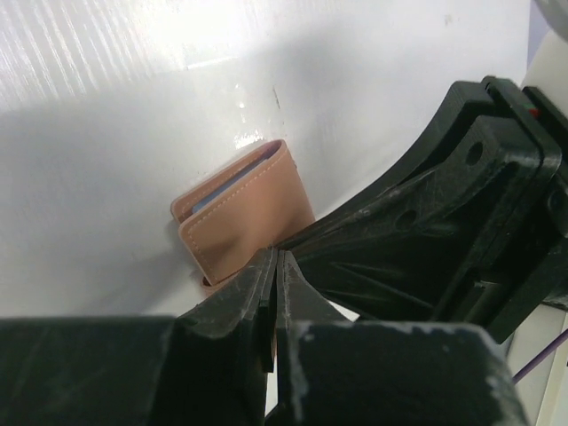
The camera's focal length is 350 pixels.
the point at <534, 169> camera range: 9.9 cm.
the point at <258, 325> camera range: 8.0 cm.
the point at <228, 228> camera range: 16.9 cm.
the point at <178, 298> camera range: 17.3 cm.
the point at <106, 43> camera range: 13.4 cm.
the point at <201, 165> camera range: 17.1 cm.
